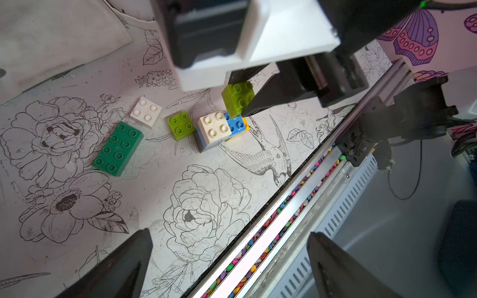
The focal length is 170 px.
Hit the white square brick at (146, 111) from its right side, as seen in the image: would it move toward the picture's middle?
no
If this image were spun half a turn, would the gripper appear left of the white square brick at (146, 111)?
yes
